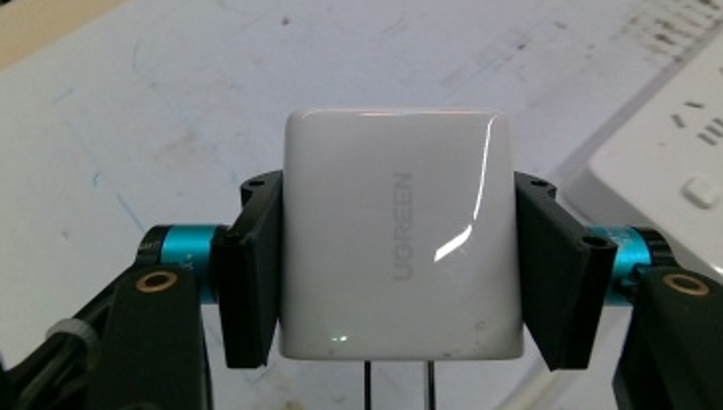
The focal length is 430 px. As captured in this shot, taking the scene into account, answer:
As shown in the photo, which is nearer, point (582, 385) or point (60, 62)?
point (582, 385)

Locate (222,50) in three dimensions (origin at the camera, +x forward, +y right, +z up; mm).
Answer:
(272, -89, 98)

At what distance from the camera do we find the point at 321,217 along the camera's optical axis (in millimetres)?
91

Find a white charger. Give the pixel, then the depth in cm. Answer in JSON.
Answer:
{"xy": [399, 233], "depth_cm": 9.0}

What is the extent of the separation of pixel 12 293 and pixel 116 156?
3.37 inches

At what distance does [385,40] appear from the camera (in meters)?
0.27

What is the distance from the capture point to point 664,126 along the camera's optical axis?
0.20m

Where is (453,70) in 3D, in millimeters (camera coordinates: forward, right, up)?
(259, 55, 81)

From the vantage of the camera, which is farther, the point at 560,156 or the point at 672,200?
the point at 560,156

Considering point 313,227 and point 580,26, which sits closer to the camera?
point 313,227

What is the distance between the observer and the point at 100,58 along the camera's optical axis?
27.3cm

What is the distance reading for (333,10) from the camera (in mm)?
282

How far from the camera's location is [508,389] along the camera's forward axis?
187 millimetres

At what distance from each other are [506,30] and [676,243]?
15.8 centimetres

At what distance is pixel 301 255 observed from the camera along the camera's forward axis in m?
0.09

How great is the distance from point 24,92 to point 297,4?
0.593 ft

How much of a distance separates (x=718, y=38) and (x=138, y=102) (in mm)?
323

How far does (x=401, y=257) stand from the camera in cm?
8.9
